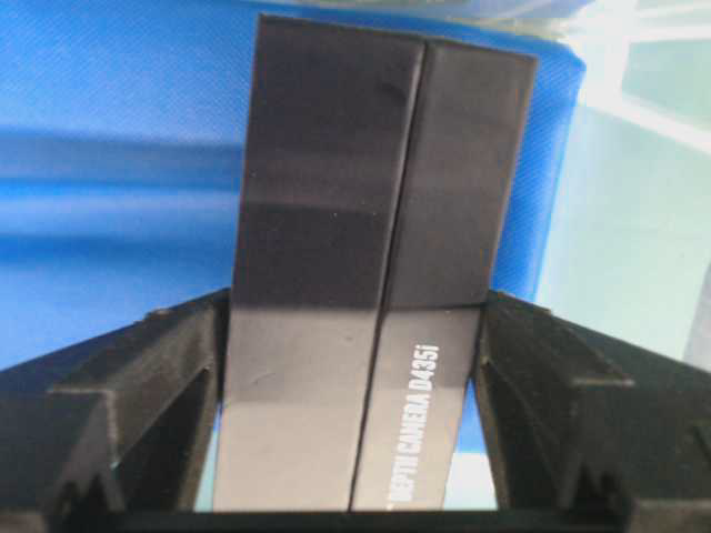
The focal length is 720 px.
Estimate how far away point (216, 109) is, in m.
0.23
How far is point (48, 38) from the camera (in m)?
0.22
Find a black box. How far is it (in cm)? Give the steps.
Pixel: (381, 132)
Endpoints: (235, 262), (482, 295)
Size in pixels = sqrt((482 - 235)^2 + (295 - 262)^2) = 249 px
Actual size ≈ 5.0 cm
Depth = focal length * actual size / size in pixels = 720 * 5.0 / 249 = 14.5 cm
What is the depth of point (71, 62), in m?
0.23
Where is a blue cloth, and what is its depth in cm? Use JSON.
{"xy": [124, 94], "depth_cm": 22.8}
